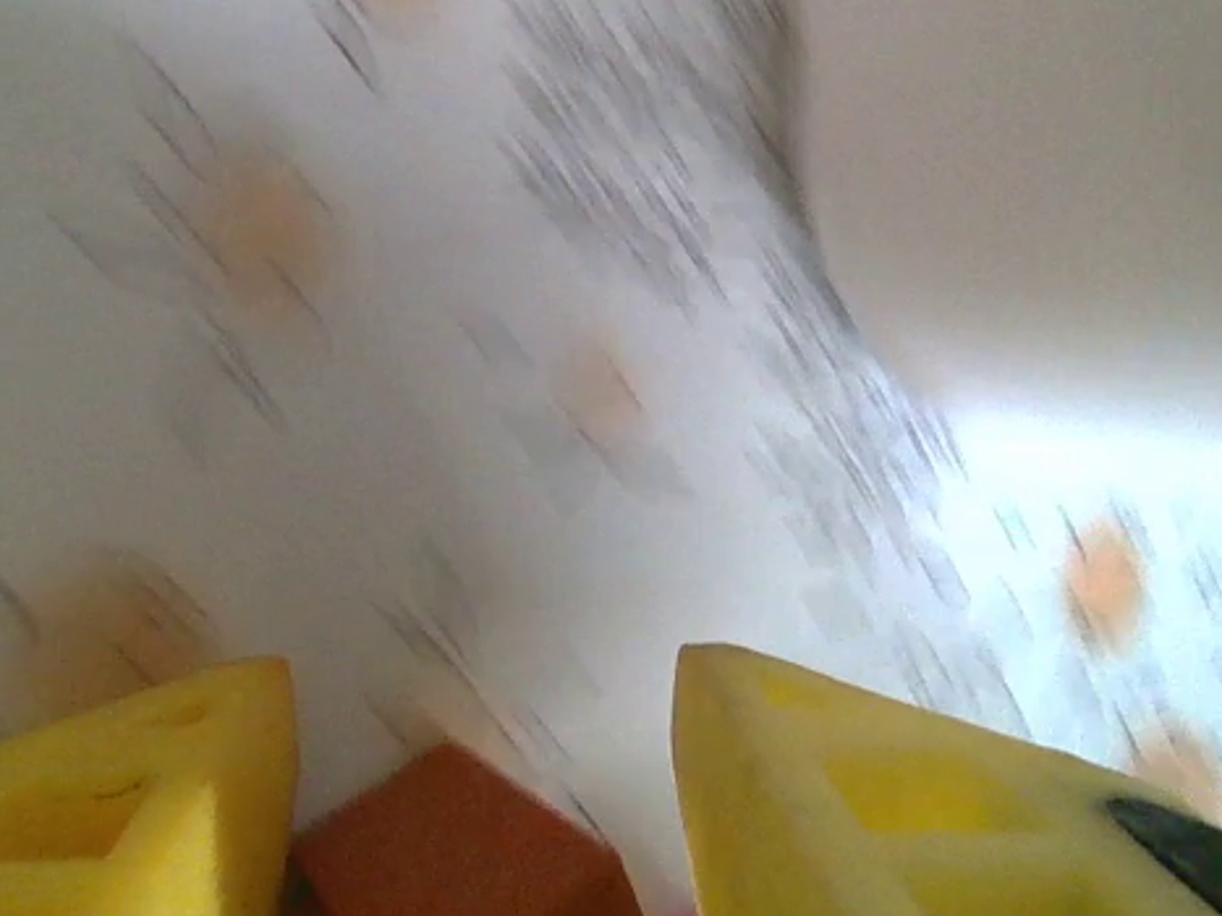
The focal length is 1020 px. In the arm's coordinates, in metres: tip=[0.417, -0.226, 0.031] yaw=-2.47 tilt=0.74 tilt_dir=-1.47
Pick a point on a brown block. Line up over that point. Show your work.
Brown block: pixel (443, 862)
Spot straight below the gripper: (434, 680)
Error right in the image ≈ -0.007 m
Error up in the image ≈ -0.011 m
Image right, in the arm's axes = (cos(yaw), sin(yaw)) = (cos(-2.47), sin(-2.47)) = (-0.783, -0.622)
Image up, in the arm's axes = (-sin(yaw), cos(yaw)) = (0.622, -0.783)
Move = error right × image right + error up × image up = -0.007 × (-0.783, -0.622) + (-0.011) × (0.622, -0.783) = (-0.001, 0.013) m
New position = tip + move = (0.417, -0.226) + (-0.001, 0.013) = (0.416, -0.213) m
Distance to move = √((-0.001)² + 0.013²) = 0.013 m
Lined up before the move (within 0.02 m)? 0.013 < 0.02, so yes
